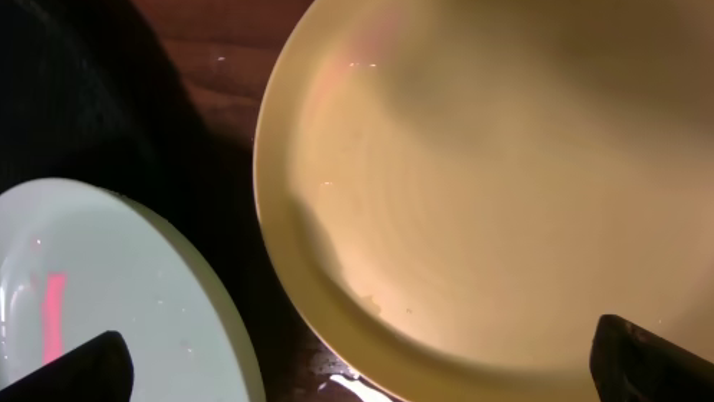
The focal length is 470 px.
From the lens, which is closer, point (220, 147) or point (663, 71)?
point (663, 71)

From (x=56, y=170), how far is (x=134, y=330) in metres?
0.085

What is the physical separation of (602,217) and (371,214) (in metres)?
0.086

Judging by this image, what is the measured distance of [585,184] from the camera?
17.2 cm

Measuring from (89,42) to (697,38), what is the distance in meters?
0.237

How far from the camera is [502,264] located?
18.4 centimetres

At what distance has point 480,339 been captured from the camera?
0.623 feet

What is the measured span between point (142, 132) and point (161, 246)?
0.058 m

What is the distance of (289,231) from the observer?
0.621ft

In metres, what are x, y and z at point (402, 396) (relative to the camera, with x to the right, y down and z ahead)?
(0.018, 0.076, 0.182)

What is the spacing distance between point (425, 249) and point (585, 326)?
6.7cm

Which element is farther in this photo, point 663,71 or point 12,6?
point 12,6

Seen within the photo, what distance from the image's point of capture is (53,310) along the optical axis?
224mm

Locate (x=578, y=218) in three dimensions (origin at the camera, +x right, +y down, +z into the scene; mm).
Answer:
(82, 7, 175)

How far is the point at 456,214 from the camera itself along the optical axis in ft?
0.603

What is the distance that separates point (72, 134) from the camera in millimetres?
211

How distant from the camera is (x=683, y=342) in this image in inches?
6.66

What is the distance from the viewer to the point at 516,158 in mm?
176

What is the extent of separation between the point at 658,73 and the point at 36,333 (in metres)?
0.295

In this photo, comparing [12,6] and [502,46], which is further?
[12,6]

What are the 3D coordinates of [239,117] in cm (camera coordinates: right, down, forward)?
(-5.0, -3.6, 19.6)
